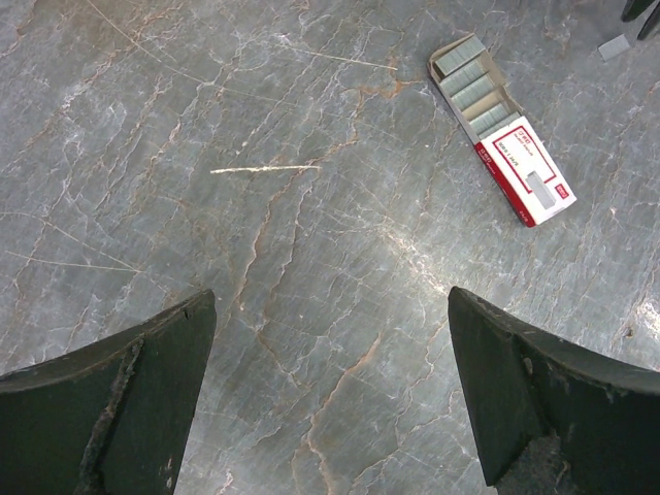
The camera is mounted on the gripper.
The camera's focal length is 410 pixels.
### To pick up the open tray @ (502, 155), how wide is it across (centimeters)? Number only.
4.2

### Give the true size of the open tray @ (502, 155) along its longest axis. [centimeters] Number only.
13.7

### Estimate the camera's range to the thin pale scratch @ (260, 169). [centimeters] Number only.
26.0

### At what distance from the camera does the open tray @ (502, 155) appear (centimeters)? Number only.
27.1

